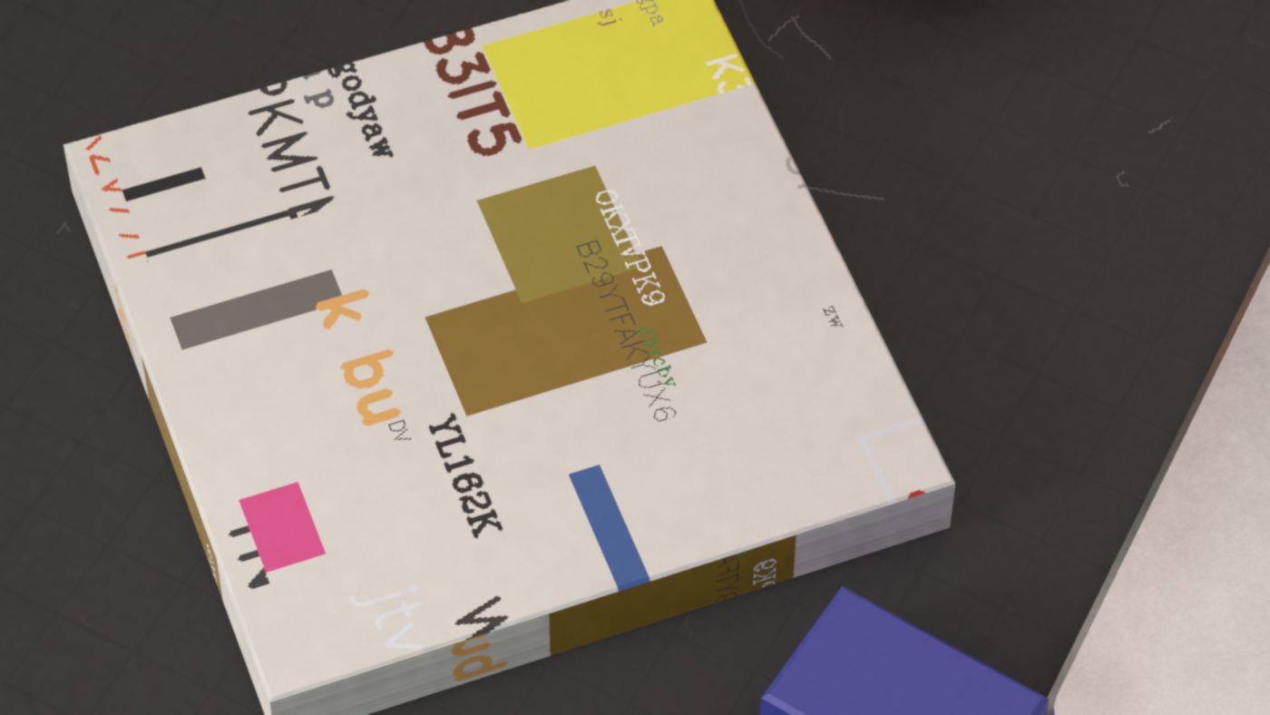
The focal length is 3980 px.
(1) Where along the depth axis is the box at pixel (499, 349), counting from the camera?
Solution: roughly 36.6 inches
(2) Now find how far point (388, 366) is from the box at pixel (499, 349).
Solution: roughly 1.0 inches
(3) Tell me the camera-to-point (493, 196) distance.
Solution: roughly 37.6 inches
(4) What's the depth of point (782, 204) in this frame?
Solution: roughly 37.5 inches
